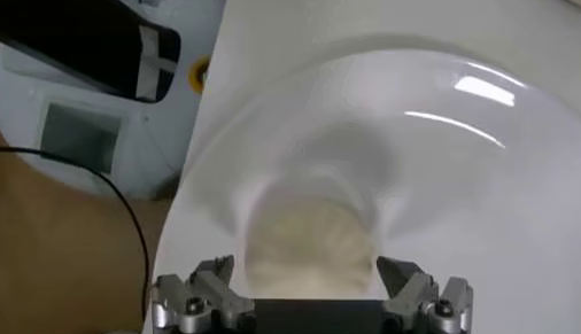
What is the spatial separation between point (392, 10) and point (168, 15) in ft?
2.277

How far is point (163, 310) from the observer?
153 mm

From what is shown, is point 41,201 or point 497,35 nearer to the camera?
point 497,35

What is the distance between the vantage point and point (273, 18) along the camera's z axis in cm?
28.3

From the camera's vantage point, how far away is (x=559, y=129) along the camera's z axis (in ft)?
0.793

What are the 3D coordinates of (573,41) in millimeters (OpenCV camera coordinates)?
(207, -91, 276)

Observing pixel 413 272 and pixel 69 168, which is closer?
pixel 413 272

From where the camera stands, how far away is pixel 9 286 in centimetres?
103.9

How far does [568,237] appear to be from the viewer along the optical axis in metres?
0.248

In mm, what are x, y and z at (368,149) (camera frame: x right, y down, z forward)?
(53, -12, 259)

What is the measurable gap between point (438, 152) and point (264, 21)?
15.8cm

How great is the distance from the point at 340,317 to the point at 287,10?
8.78 inches

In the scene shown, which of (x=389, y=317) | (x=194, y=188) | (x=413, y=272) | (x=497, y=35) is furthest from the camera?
(x=497, y=35)

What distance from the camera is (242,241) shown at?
0.250 meters

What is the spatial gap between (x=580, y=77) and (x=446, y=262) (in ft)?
0.549

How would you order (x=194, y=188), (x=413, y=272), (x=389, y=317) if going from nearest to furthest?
(x=389, y=317) < (x=413, y=272) < (x=194, y=188)

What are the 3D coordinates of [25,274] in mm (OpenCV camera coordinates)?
(-745, 303, 1039)

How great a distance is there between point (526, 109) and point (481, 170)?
0.156ft

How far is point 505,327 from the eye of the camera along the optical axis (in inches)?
9.67

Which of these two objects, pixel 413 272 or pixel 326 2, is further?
pixel 326 2

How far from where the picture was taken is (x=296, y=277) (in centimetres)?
22.5

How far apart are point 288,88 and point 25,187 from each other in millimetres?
1123

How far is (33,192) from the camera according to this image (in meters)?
1.063
